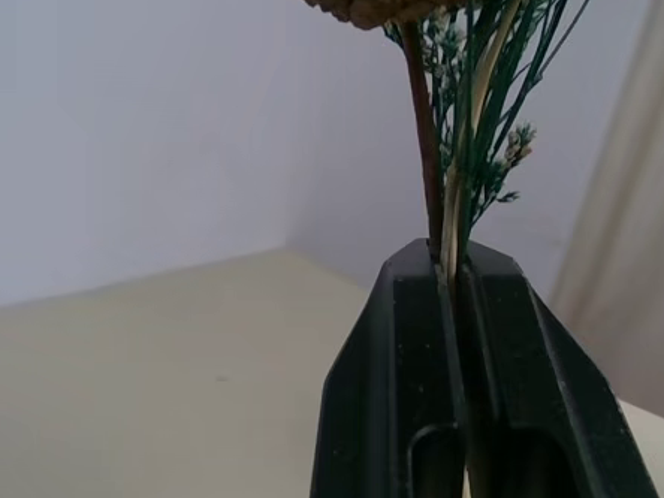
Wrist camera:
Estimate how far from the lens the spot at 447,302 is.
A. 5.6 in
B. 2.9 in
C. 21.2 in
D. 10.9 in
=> B
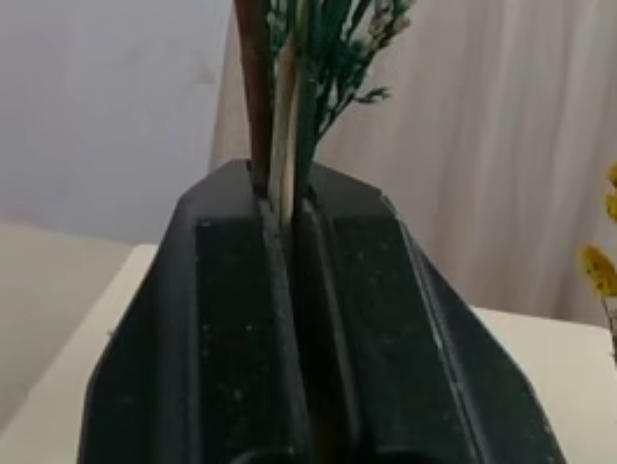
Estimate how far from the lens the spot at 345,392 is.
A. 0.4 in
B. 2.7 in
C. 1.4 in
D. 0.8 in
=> B
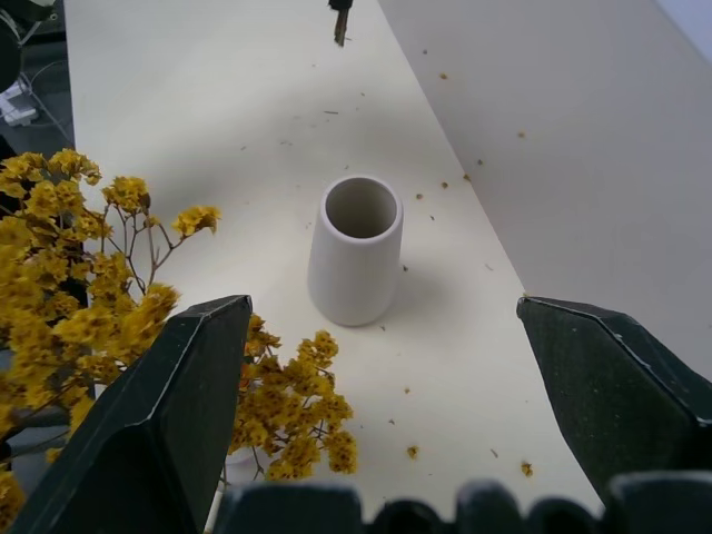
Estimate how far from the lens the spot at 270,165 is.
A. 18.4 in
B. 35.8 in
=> A
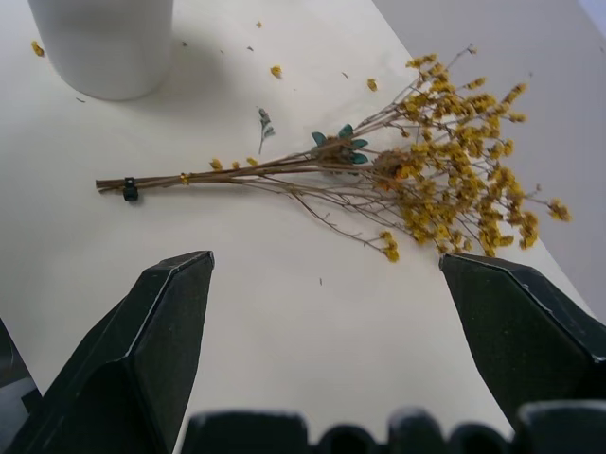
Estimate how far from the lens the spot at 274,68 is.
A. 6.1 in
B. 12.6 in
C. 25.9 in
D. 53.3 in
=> B
